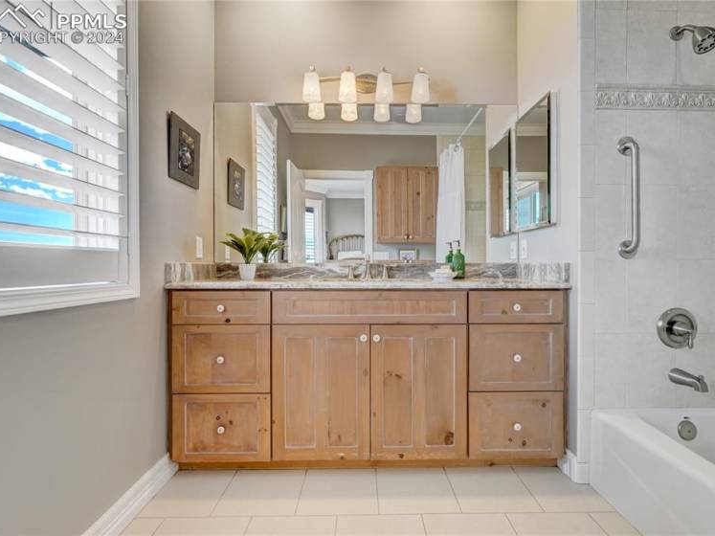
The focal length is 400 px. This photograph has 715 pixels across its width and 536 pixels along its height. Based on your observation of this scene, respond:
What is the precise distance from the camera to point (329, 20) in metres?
2.44

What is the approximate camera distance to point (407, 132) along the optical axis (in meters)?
2.43

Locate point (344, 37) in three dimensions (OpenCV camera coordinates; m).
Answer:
(-0.08, -1.39, 2.44)

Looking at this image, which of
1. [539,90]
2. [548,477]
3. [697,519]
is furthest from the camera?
[539,90]

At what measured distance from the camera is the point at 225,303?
1.84m

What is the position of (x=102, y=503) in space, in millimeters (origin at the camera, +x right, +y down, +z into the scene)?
(-879, 816, 1416)

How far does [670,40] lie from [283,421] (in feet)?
7.99

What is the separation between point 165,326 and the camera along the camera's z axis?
1.82 metres

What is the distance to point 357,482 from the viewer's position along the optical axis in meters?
1.79

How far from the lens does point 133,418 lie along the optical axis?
5.22 ft

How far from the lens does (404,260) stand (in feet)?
8.01

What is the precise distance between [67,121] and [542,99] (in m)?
2.03

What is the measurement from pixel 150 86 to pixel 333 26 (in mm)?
1247

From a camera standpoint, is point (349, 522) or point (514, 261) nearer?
point (349, 522)

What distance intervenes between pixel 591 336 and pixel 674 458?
574mm

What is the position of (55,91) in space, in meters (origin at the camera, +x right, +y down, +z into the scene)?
(-0.87, -0.51, 1.18)

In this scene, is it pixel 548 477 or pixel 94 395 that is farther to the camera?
pixel 548 477

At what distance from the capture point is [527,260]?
2262 millimetres

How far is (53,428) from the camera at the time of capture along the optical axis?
1202 mm

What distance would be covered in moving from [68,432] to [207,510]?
2.13 ft

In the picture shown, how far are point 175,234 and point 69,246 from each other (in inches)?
26.4

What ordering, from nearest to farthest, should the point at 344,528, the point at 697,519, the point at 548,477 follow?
the point at 697,519 → the point at 344,528 → the point at 548,477
